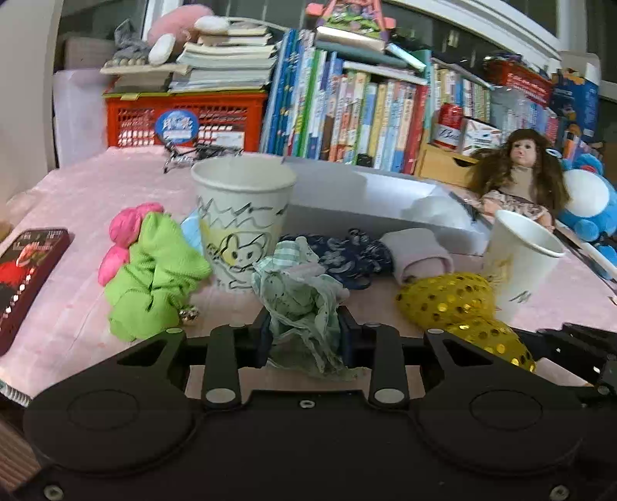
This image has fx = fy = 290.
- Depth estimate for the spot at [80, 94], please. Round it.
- 0.40 m
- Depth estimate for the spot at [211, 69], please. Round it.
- 0.49 m
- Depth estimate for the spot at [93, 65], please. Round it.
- 0.41 m
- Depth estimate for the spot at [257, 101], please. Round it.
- 0.53 m
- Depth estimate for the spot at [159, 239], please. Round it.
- 0.16 m
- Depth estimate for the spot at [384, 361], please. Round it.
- 0.08 m
